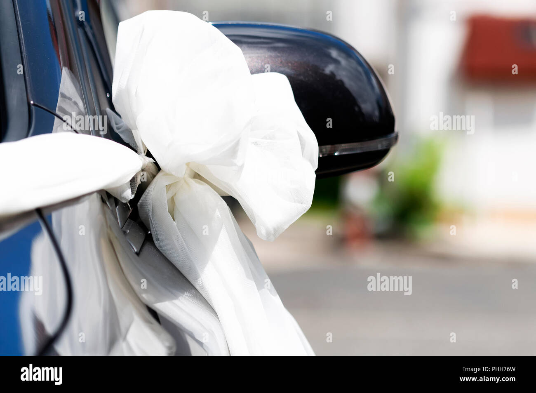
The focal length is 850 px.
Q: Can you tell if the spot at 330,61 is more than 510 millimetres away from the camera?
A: yep
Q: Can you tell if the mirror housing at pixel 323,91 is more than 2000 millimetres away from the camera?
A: nope
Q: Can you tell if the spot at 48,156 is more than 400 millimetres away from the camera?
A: yep
